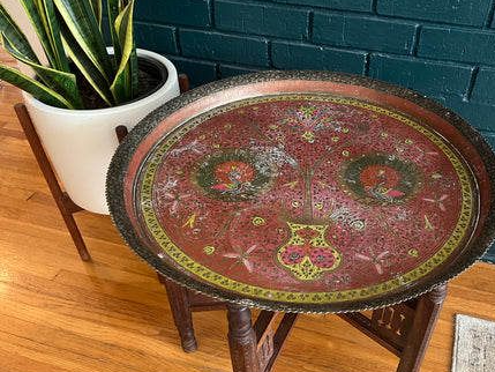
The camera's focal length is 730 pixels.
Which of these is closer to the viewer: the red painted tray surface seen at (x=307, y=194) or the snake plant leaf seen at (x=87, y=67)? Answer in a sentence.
Of the red painted tray surface seen at (x=307, y=194) and the snake plant leaf seen at (x=87, y=67), the camera is closer to the red painted tray surface.
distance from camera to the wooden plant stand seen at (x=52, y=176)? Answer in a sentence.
The z-distance from the camera to the wooden plant stand seen at (x=52, y=176) is 145.9 cm.
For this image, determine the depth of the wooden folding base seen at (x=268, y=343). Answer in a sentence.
The wooden folding base seen at (x=268, y=343) has a depth from the camera of 119.3 cm.
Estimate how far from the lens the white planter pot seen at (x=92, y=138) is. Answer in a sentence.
Relative to the camera, the white planter pot seen at (x=92, y=138) sits at a depth of 130.0 cm.
